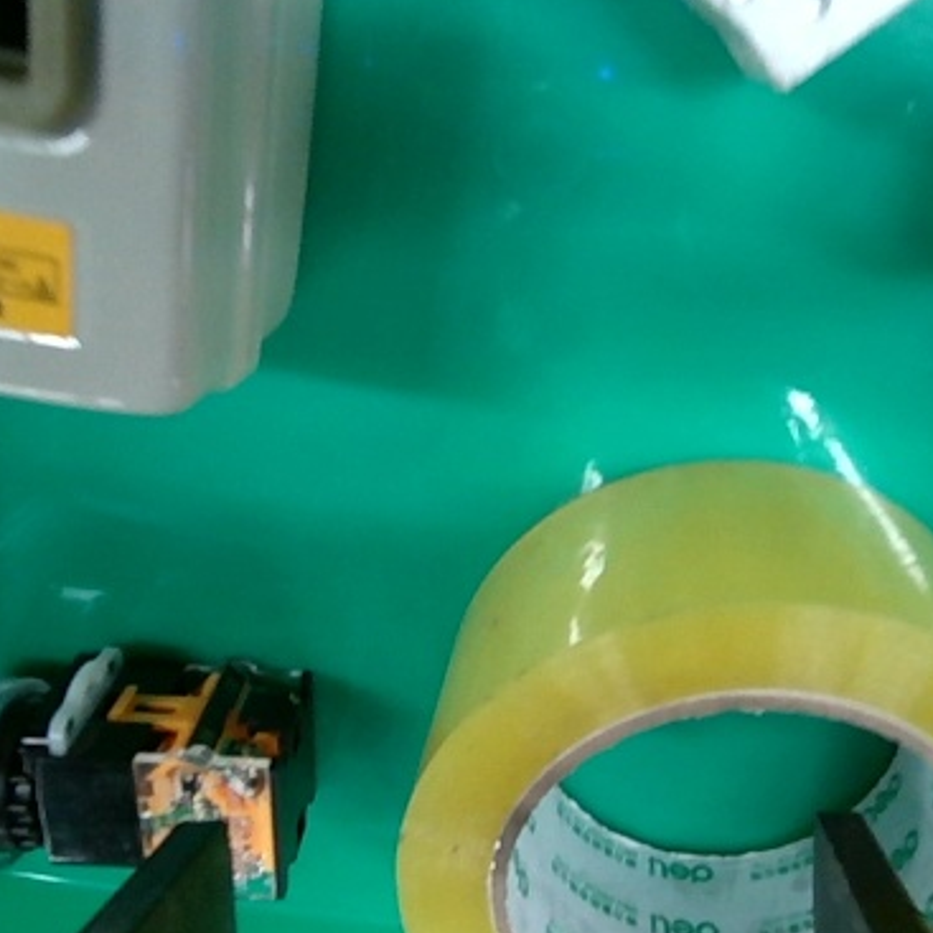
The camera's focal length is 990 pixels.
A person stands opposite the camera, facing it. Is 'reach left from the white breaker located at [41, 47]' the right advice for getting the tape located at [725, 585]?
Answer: yes
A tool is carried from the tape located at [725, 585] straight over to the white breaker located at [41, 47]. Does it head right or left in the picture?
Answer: left
